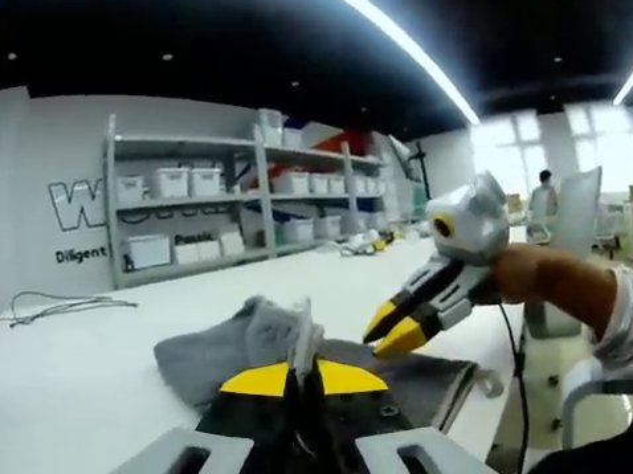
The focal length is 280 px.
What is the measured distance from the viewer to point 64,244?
1778 mm

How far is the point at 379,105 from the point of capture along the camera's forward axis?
408.7 cm

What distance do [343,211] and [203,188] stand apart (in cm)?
242.3

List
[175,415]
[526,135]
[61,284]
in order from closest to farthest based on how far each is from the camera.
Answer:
[175,415] < [61,284] < [526,135]

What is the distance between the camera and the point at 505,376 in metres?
0.200

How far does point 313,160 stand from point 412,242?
102.97 inches

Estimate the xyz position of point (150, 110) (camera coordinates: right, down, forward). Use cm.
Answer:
(-180.4, -140.5, 247.2)

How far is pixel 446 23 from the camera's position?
2089mm

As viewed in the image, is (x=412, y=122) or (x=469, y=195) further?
(x=412, y=122)

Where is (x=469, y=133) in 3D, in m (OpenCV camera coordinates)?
(3.134, -2.108, 4.845)

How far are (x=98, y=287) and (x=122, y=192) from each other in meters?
0.966

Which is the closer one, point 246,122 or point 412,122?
point 246,122

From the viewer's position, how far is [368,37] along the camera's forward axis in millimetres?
2372

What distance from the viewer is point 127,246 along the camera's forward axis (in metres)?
2.039

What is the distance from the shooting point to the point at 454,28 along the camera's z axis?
2170 mm

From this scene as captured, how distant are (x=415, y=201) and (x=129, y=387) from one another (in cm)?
212.2

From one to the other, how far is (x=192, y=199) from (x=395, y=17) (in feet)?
8.544

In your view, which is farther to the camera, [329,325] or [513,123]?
[513,123]

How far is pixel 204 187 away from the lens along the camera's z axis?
2293 mm

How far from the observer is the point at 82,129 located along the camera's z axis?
190.1 centimetres

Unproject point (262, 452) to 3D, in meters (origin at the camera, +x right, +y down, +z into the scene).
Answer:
(-0.012, 0.053, 0.054)

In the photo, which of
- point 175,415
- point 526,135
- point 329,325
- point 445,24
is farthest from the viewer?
point 526,135

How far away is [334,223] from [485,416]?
3.611 meters
